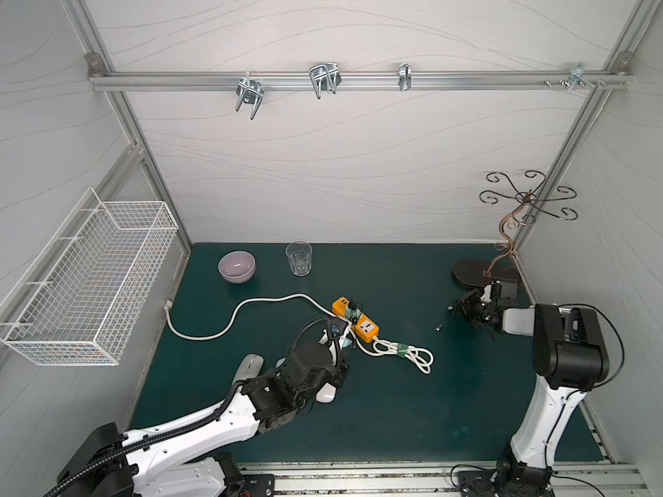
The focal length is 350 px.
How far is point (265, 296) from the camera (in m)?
1.08
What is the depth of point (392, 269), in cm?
73.3
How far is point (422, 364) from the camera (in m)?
0.94
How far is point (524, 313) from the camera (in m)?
0.70
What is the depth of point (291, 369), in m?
0.58
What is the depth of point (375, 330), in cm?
98.8
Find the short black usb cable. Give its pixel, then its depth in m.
(439, 329), 1.018 m
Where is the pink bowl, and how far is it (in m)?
(236, 267), 1.130 m
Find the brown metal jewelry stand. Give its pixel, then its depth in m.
(492, 276), 1.139 m
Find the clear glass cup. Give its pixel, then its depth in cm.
(299, 253), 115.9 cm
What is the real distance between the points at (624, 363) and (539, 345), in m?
0.11
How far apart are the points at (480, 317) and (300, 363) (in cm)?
57.1
